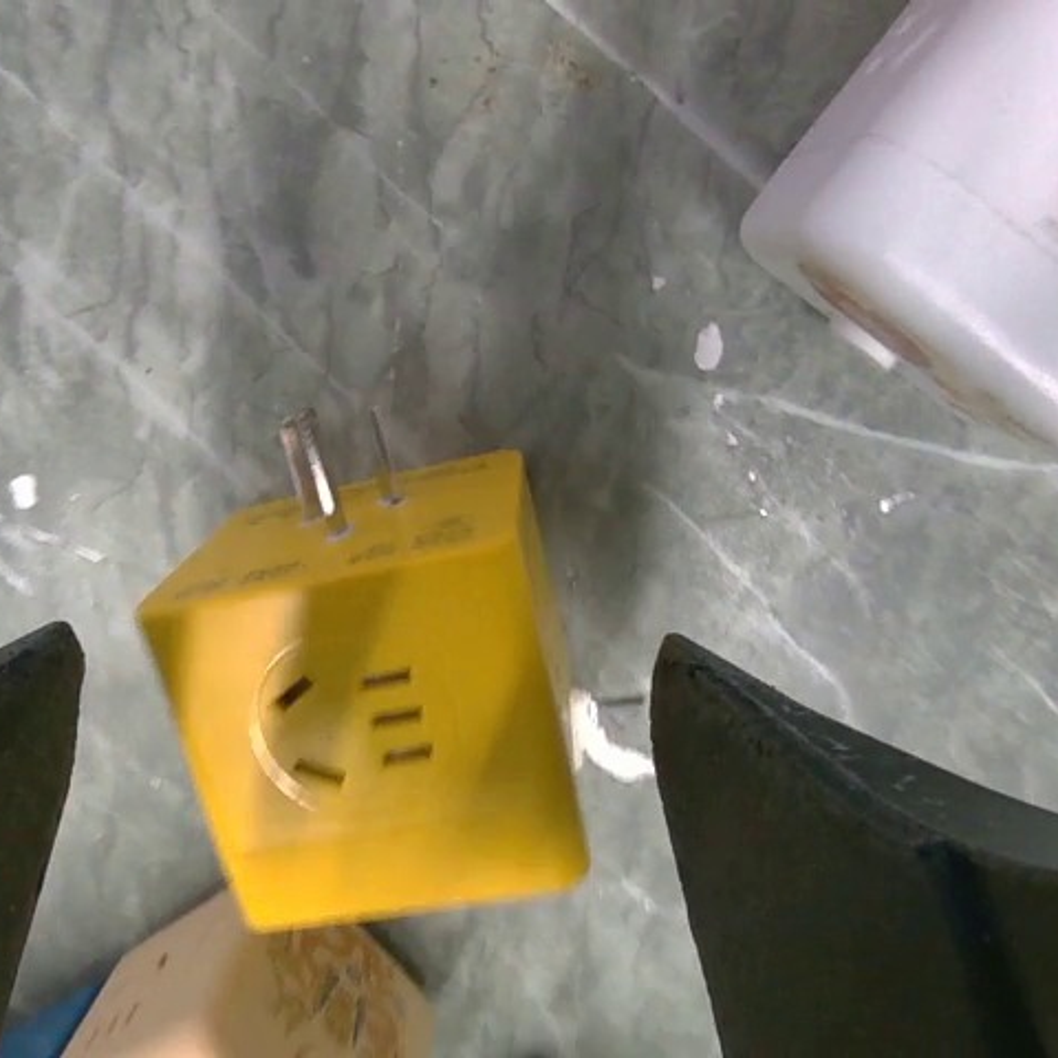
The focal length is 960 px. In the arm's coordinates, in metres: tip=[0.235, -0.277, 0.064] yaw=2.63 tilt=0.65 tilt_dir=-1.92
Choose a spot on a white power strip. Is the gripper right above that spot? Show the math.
White power strip: at (1048, 210)
Spot straight below the gripper: (366, 646)
Offset right in the image ~ 0.086 m
Offset up in the image ~ 0.064 m
Image right, in the arm's axes = (cos(yaw), sin(yaw)) = (cos(2.63), sin(2.63)) = (-0.872, 0.490)
Image up, in the arm's axes = (-sin(yaw), cos(yaw)) = (-0.490, -0.872)
Move = offset right * image right + offset up * image up = 0.086 * (-0.872, 0.490) + 0.064 * (-0.490, -0.872) = (-0.106, -0.014) m
New position = tip + move = (0.235, -0.277) + (-0.106, -0.014) = (0.129, -0.291) m
Length of the move = sqrt((-0.106)**2 + (-0.014)**2) = 0.107 m
Lined up (within 0.02 m)? 0.107 >= 0.02, so no
